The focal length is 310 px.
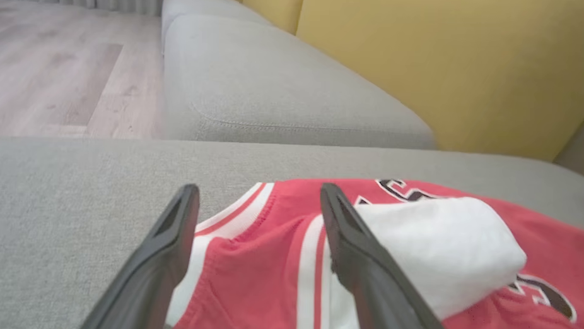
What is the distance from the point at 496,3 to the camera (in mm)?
670

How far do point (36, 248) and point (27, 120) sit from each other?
43.58 inches

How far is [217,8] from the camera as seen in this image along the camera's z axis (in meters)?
1.612

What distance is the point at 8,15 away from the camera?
2.037 metres

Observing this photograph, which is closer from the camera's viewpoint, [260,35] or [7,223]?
[7,223]

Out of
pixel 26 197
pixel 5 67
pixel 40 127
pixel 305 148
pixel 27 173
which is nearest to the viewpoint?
pixel 26 197

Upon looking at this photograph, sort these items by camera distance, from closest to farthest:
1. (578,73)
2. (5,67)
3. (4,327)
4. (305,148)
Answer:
(4,327)
(305,148)
(578,73)
(5,67)

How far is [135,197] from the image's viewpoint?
23.8 cm

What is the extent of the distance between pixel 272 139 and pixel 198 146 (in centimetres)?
20.6

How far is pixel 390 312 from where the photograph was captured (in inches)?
2.56

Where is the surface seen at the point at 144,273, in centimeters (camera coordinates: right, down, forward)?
(-3.3, 2.4, 6.5)

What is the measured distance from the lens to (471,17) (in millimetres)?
710

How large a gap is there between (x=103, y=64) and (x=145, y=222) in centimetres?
173.1

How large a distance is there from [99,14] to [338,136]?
10.081 ft

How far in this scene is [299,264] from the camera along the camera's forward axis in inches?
6.63

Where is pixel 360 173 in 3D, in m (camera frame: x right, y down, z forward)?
(0.077, 0.010, 0.359)

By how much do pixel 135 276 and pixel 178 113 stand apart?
55.4 centimetres

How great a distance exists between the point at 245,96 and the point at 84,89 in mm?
1095

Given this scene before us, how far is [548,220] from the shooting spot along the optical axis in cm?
26.7

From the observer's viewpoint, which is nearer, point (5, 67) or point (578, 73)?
point (578, 73)

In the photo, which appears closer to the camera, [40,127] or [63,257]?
[63,257]

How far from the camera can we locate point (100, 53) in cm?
171.4

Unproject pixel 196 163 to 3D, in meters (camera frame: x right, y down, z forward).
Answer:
(-0.098, -0.001, 0.307)
